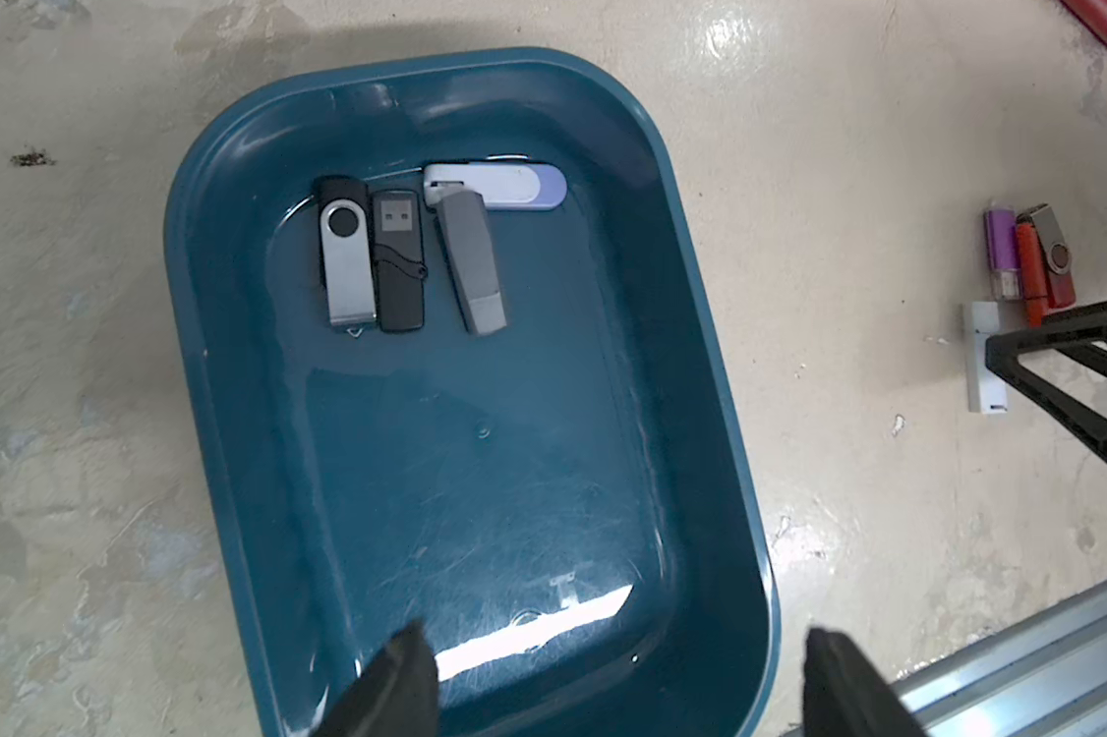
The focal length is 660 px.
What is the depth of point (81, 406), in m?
0.233
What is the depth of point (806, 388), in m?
0.322
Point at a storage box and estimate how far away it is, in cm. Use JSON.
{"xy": [476, 452], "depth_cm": 26.9}
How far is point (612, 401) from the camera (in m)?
0.289
